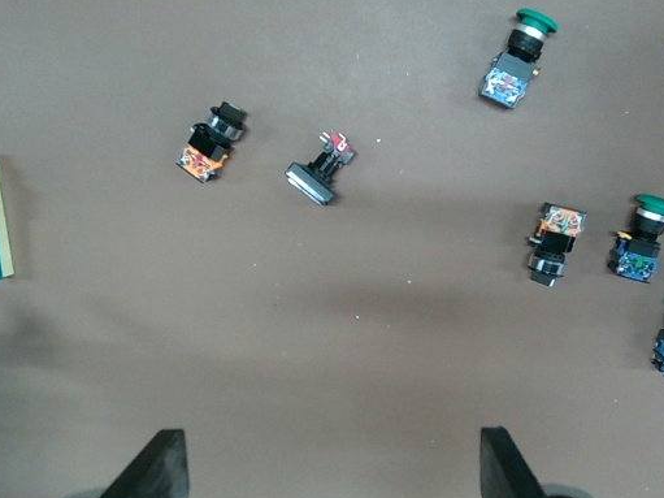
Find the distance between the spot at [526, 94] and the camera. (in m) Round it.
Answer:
about 0.46m
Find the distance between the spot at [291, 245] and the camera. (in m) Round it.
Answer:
about 0.53m
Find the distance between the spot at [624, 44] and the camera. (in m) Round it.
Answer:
about 0.44m
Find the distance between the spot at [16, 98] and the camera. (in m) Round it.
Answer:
about 0.54m
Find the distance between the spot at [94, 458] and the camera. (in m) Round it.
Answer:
about 0.63m
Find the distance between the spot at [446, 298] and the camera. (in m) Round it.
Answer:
about 0.52m
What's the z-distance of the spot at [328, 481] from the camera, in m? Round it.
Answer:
about 0.59m
